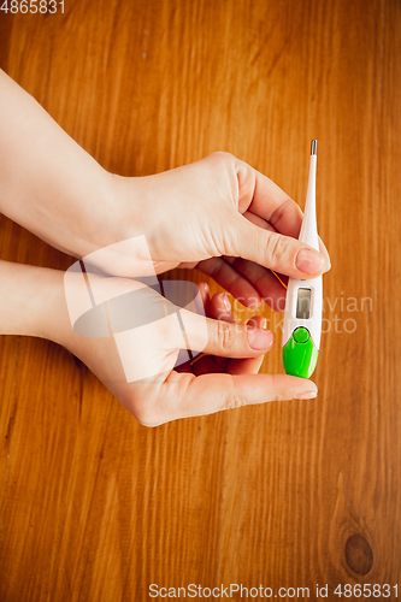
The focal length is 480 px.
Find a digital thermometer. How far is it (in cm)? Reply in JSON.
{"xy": [305, 296], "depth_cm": 25.9}
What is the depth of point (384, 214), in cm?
31.1
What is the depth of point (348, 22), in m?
0.32
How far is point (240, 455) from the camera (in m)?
0.29
